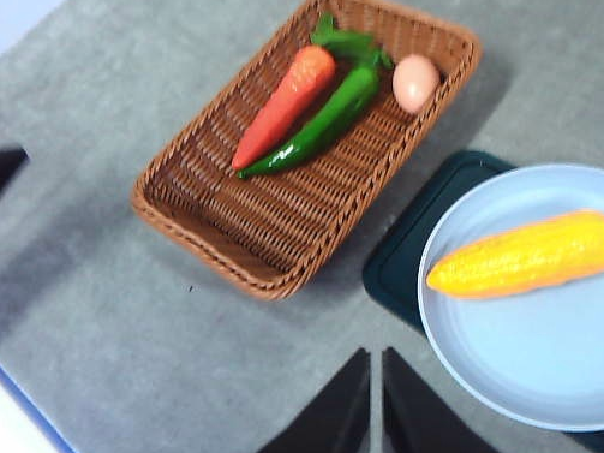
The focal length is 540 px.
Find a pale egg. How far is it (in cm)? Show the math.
Position in the image: (414, 82)
Edge pixels: (400, 106), (426, 58)
Size in the image = sqrt((426 - 400)^2 + (106 - 58)^2) = 55 px
Physical size: about 5.0 cm
Distance from the camera = focal length * physical size / size in the image = 540 * 5.0 / 55 = 49.1 cm
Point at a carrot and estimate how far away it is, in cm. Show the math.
Position in the image: (286, 105)
Edge pixels: (250, 164), (325, 50)
Size in the image = sqrt((325 - 250)^2 + (164 - 50)^2) = 136 px
Physical size: about 13.1 cm
Distance from the camera = focal length * physical size / size in the image = 540 * 13.1 / 136 = 52.0 cm
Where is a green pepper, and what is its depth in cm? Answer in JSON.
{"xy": [322, 126], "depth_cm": 48.8}
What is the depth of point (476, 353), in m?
0.391
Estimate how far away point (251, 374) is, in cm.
42.8
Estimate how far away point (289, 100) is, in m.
0.509
